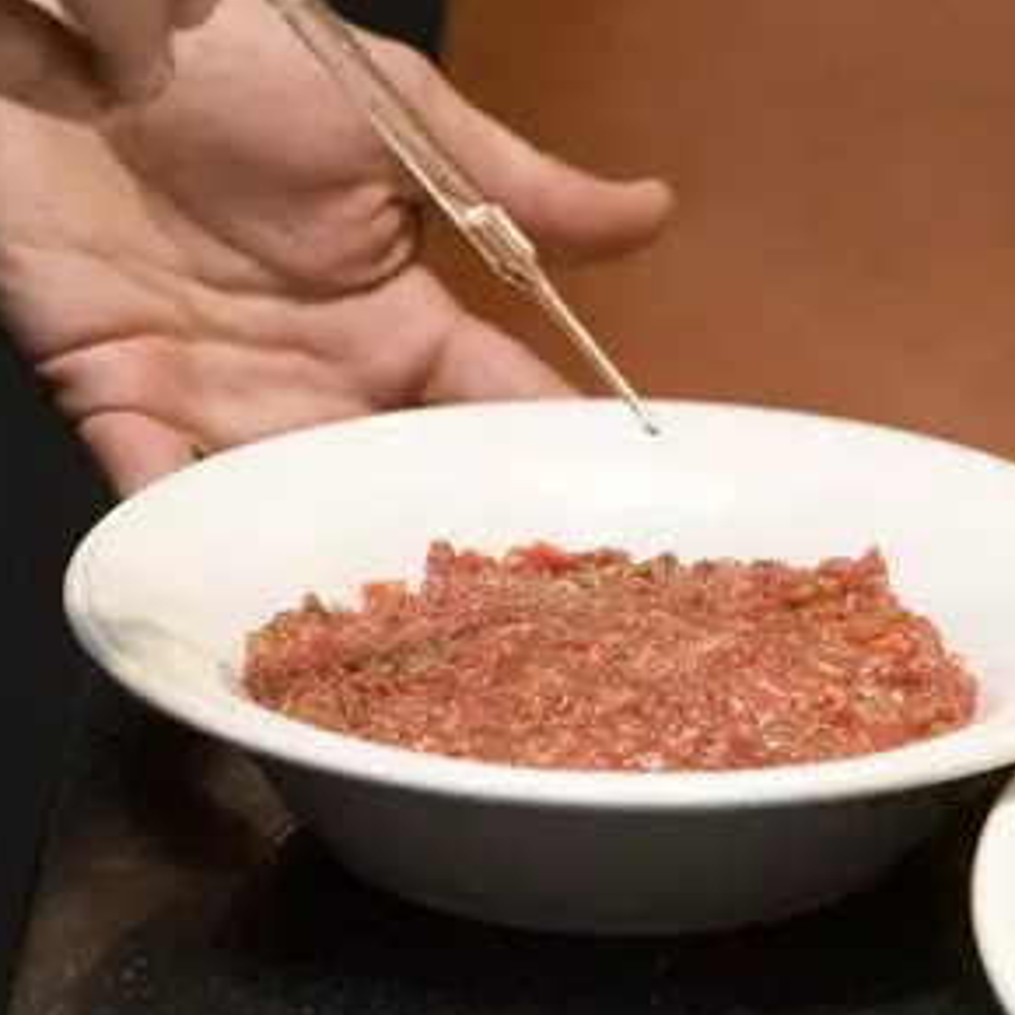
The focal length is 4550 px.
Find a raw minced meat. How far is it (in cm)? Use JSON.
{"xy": [617, 663], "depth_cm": 80.3}
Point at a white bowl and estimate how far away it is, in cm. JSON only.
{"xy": [642, 498], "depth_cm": 89.2}
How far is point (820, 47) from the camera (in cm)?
119.4
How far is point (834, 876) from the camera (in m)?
0.77
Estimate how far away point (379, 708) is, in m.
0.80
